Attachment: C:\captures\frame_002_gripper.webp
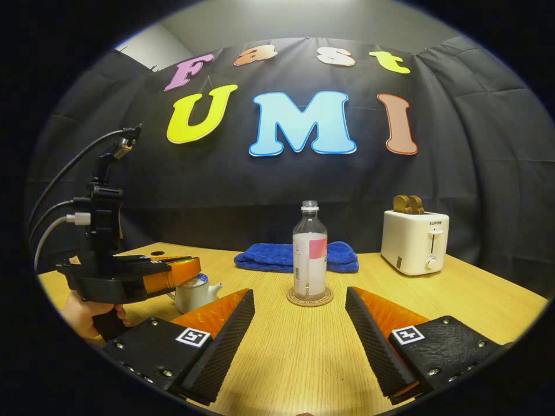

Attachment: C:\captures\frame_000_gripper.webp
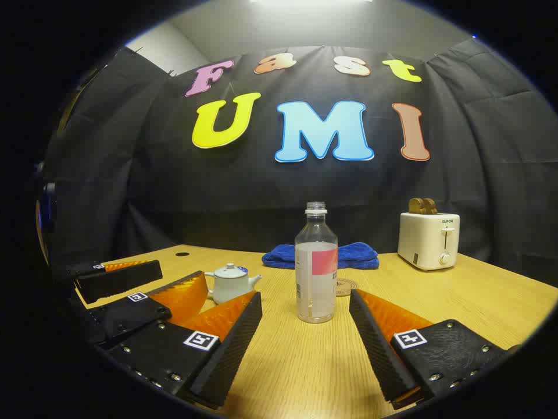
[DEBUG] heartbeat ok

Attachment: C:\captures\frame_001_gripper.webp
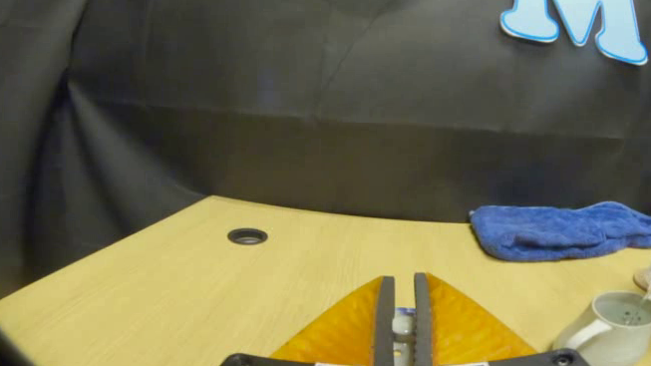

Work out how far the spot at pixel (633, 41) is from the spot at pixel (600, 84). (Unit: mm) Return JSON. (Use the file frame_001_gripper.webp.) {"answer_mm": 167}
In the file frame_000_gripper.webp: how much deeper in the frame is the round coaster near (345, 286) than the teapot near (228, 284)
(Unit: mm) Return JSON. {"answer_mm": 70}
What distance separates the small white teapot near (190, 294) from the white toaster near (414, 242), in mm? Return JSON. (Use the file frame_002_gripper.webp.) {"answer_mm": 430}
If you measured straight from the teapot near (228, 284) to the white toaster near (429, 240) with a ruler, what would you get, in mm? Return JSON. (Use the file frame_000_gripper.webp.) {"answer_mm": 435}
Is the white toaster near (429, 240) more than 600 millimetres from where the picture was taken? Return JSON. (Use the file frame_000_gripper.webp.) {"answer": false}
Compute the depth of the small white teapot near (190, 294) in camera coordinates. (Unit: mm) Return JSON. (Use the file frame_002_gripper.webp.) {"answer_mm": 220}
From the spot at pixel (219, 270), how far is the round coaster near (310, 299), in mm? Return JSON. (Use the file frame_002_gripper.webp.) {"answer_mm": 261}
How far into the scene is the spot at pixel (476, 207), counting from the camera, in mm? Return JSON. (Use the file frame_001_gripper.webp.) {"answer_mm": 544}
